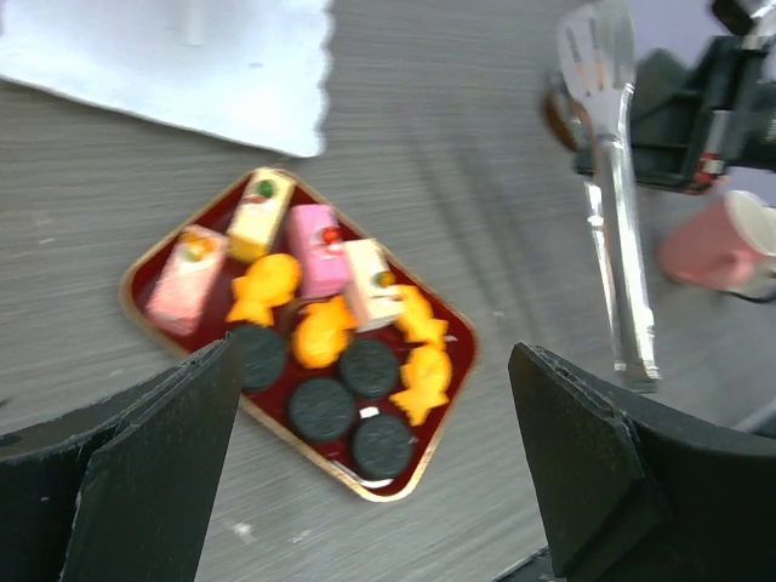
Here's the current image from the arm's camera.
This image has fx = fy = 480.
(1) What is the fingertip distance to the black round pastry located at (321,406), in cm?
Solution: 19.2 cm
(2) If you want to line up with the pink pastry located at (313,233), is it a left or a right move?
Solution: left
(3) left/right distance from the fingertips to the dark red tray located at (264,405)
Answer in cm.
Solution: left by 8.0 cm
